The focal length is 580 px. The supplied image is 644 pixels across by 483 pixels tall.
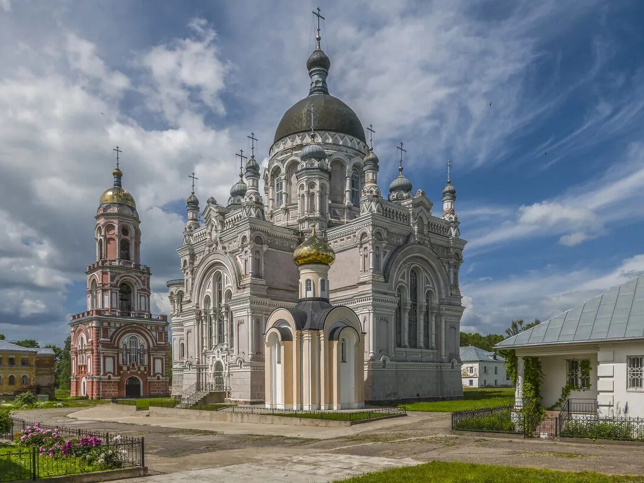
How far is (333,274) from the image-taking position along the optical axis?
33034 mm

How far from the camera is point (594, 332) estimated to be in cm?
1689

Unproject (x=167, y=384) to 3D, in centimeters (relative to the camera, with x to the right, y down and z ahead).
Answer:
(-1364, 1260, 5098)

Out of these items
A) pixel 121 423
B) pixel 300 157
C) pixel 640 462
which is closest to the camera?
pixel 640 462

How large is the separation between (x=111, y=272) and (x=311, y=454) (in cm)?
3935

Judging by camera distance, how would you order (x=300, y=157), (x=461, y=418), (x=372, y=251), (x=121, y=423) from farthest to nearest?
(x=300, y=157)
(x=372, y=251)
(x=121, y=423)
(x=461, y=418)

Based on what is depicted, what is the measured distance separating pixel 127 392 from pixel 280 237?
2395cm

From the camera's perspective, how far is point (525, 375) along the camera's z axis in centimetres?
1873

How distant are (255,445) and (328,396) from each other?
9.09 metres

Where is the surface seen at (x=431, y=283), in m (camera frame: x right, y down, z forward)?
(6.57, 2.50, 34.77)

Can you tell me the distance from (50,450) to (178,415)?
16.0 metres

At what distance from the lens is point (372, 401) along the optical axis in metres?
29.5

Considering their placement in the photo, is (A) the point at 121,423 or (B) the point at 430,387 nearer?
(A) the point at 121,423

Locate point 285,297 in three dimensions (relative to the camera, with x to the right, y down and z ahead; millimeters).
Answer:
(-2123, 3260, 33649)

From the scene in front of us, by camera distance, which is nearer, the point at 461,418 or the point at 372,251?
the point at 461,418

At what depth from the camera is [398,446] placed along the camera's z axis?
50.4 feet

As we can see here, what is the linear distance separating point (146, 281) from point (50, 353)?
11.1 m

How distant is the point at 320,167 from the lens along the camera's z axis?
114 ft

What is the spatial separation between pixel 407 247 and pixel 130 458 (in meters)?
22.1

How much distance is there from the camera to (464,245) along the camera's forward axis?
1456 inches

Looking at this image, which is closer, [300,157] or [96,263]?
[300,157]

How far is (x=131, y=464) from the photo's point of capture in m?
12.2

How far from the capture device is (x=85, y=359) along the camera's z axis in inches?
1899
